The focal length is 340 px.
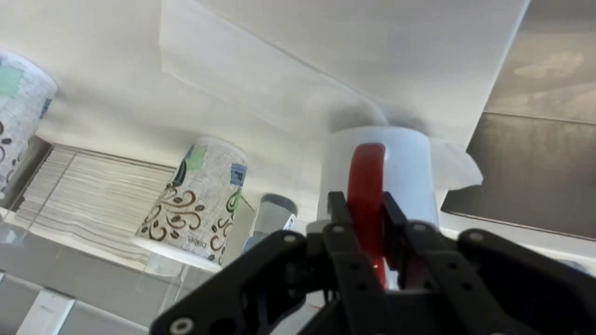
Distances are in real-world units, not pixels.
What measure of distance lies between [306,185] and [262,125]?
0.114 m

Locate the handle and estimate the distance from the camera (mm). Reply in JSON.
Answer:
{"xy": [366, 162], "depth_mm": 176}

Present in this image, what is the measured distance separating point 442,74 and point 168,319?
0.563 ft

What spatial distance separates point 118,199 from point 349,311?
457mm

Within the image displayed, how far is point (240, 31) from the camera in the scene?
0.199 metres

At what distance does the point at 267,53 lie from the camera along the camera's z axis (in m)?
0.209

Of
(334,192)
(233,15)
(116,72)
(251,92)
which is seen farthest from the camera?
(116,72)

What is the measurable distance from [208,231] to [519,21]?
0.856 feet

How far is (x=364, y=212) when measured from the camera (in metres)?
0.155

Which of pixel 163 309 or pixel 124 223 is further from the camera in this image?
pixel 163 309

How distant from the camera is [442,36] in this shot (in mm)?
163

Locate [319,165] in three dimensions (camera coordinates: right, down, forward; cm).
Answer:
(1.9, -0.3, 32.3)

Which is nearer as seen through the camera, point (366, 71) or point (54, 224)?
point (366, 71)

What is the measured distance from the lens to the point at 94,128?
41.2cm

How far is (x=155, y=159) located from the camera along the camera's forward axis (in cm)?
44.9

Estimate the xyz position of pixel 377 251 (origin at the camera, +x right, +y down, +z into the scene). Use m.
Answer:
(0.035, 0.037, 0.153)

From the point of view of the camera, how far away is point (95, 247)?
0.439 metres

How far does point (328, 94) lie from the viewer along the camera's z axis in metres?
0.227
